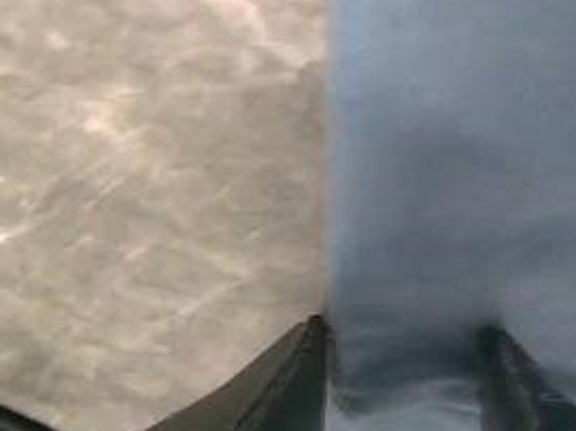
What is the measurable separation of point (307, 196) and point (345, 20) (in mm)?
33

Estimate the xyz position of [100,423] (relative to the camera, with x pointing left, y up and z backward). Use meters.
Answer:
(0.041, -0.047, -0.195)

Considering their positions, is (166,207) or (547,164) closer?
(547,164)

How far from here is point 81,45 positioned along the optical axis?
0.443ft

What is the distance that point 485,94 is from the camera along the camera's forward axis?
11.9cm

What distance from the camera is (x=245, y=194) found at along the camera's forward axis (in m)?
0.143

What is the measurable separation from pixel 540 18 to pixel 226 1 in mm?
45

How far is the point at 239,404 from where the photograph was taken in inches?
4.14

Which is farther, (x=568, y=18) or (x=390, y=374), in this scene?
(x=390, y=374)

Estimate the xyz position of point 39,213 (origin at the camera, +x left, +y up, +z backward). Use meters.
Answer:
(0.044, 0.000, -0.160)

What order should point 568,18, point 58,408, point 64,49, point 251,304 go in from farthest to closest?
point 58,408 > point 251,304 > point 64,49 > point 568,18

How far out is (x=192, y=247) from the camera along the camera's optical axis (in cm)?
15.4

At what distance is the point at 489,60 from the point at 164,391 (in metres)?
0.104

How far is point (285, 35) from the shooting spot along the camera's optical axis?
0.404 feet

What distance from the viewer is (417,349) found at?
6.05 inches

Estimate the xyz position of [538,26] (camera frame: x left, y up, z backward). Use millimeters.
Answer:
(-34, 26, -111)

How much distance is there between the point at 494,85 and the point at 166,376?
97mm

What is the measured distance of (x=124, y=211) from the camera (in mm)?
154

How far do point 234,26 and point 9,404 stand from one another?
0.384 ft

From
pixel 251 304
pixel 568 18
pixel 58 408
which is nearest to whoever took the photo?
pixel 568 18

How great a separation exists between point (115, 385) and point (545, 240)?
0.100 meters

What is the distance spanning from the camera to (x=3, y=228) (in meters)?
0.165

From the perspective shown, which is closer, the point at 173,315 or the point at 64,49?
the point at 64,49
